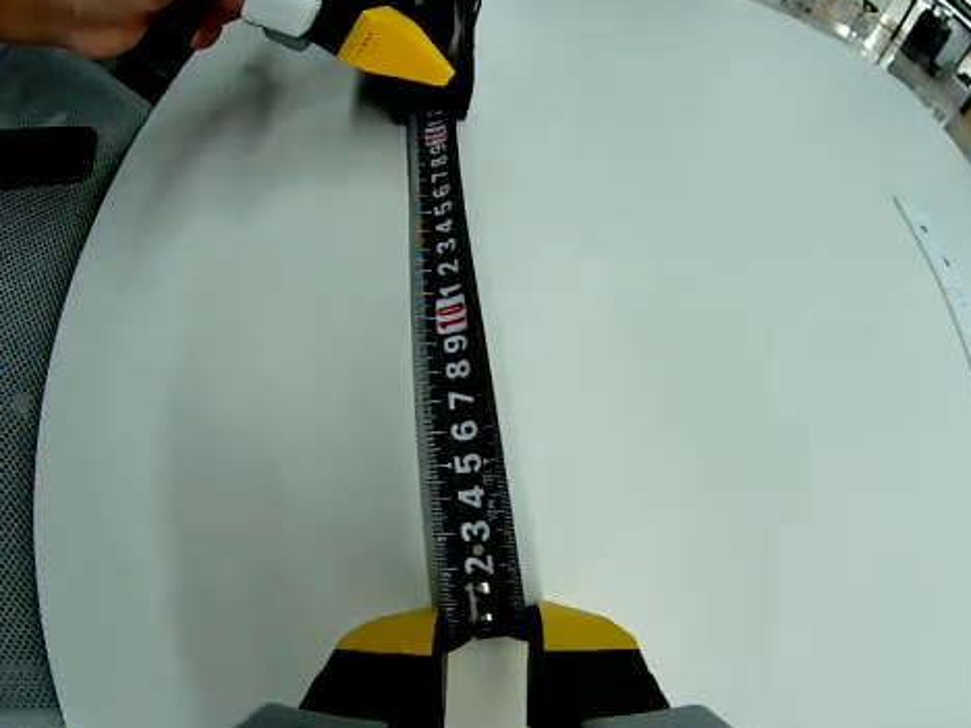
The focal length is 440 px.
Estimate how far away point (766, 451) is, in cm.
14.1
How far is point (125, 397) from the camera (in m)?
0.143
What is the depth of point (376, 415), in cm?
14.3
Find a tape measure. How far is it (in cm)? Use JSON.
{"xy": [465, 484], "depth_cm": 11.9}
